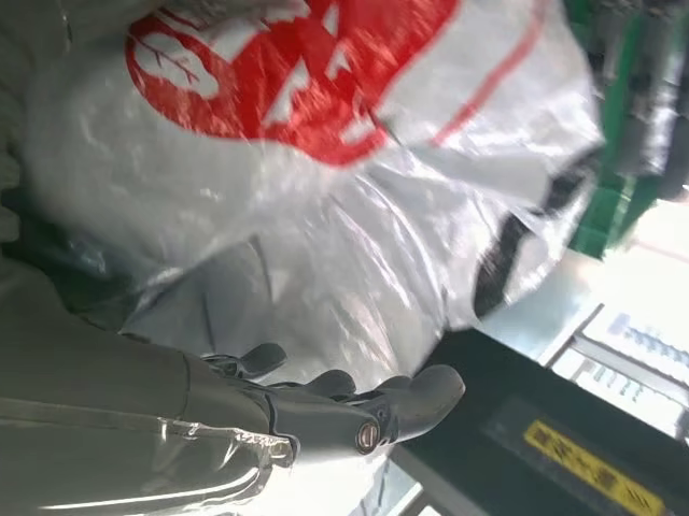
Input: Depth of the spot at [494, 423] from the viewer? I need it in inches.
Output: roughly 13.3in
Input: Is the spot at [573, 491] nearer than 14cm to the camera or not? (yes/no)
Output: no
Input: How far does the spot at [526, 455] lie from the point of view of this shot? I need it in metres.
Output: roughly 0.316m
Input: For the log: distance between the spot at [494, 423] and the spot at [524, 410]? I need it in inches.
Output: roughly 1.0in
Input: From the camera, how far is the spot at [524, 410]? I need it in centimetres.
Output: roughly 34.3cm
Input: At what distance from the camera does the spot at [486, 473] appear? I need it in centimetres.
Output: roughly 30.8cm
